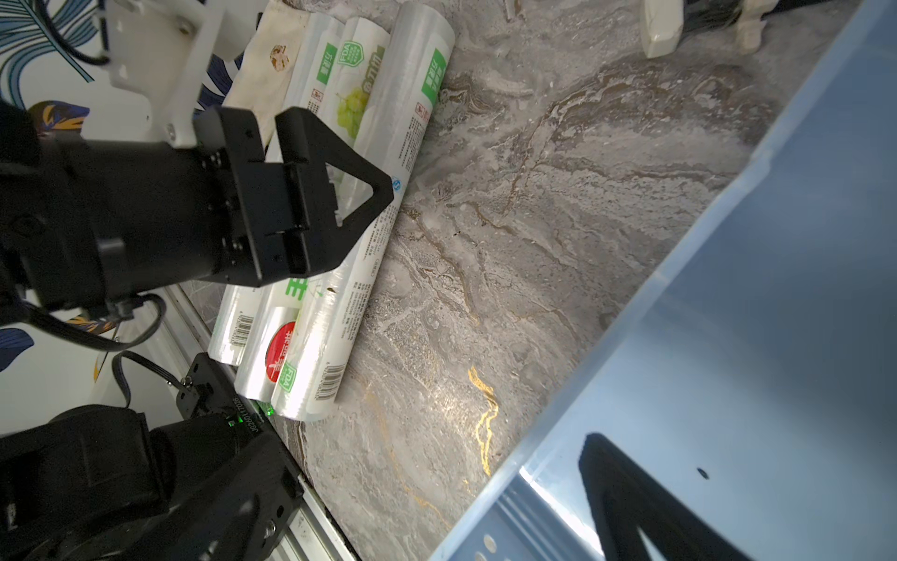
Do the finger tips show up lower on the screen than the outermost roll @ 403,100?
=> yes
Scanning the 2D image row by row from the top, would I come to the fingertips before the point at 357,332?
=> no
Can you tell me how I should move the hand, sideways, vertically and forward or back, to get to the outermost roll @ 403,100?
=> 2.8 centimetres left, 9.3 centimetres up, 20.8 centimetres forward
